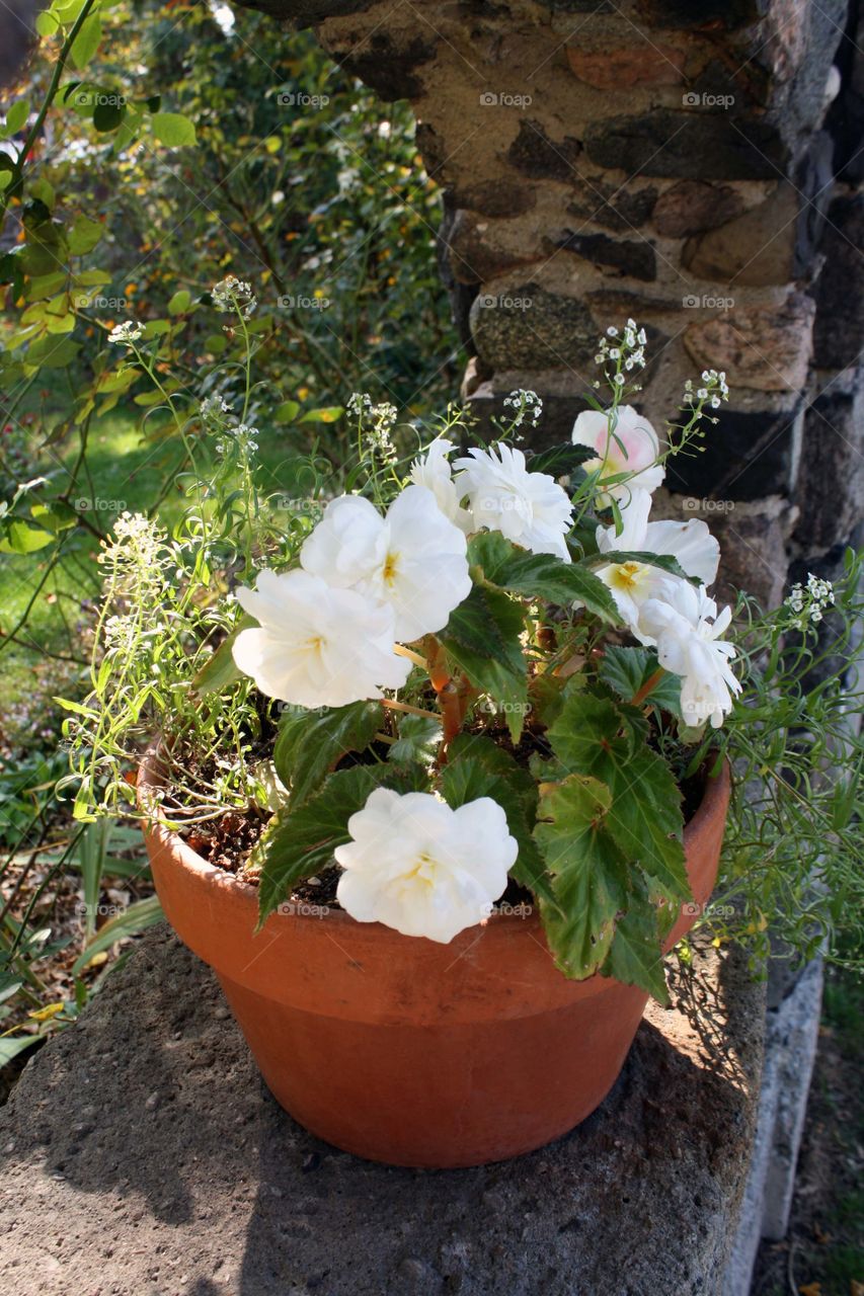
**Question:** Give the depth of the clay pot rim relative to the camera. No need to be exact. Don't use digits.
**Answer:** one hundred centimetres

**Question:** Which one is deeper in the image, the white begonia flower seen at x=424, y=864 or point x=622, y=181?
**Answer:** point x=622, y=181

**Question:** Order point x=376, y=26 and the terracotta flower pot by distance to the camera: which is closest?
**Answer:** the terracotta flower pot

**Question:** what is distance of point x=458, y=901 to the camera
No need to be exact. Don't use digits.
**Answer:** ninety centimetres

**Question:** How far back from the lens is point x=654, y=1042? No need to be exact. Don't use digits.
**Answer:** one hundred twenty-six centimetres

